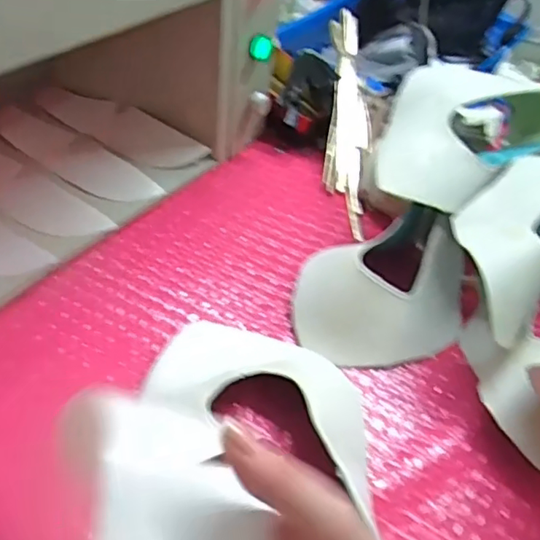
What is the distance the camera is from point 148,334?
533 millimetres

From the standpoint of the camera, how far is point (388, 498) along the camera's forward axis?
17.21 inches

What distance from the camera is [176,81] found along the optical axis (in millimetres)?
689

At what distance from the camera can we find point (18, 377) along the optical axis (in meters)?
0.485

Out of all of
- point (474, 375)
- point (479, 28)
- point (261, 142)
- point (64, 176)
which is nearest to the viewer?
point (474, 375)

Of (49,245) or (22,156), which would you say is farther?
(22,156)

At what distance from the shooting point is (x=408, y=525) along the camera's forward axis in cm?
42.5

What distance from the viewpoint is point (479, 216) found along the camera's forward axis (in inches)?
22.44

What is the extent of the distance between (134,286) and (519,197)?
38.9 cm

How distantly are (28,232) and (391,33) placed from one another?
74.1 centimetres

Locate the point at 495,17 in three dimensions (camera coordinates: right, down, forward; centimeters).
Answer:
(43.0, -48.0, 109.7)

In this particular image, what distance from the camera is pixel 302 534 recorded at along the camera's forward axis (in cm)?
20.4

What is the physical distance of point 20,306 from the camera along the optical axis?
535mm

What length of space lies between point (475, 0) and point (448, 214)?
745 millimetres

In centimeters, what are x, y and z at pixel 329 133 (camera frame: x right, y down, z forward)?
(7.9, -18.0, 76.0)

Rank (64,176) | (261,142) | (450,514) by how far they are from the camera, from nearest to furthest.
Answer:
(450,514) < (64,176) < (261,142)

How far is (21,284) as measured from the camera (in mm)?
547

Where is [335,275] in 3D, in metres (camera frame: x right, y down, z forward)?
(0.063, 0.005, 0.557)

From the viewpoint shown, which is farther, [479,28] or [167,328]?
[479,28]

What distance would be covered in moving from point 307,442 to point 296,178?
1.378 feet

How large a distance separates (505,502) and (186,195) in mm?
465

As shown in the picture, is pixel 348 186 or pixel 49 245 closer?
pixel 49 245

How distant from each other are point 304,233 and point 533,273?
249mm
